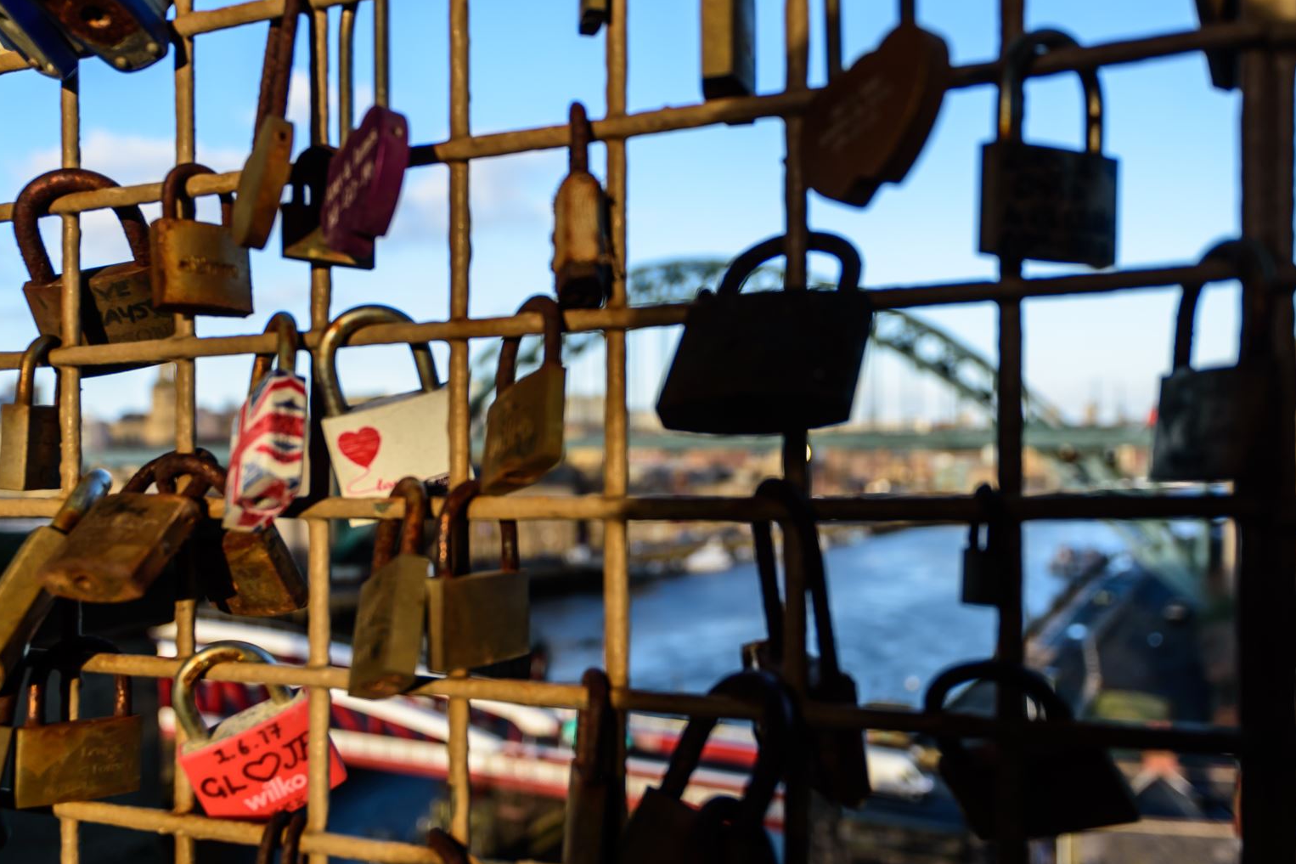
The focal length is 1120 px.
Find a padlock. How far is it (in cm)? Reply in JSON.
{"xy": [821, 668], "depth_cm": 27.5}
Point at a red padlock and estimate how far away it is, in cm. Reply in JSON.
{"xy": [245, 745], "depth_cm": 32.4}
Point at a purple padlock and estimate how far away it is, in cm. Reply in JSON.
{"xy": [364, 144], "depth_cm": 29.3}
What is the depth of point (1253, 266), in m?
0.235
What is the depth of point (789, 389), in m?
0.245
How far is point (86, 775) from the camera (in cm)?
33.5
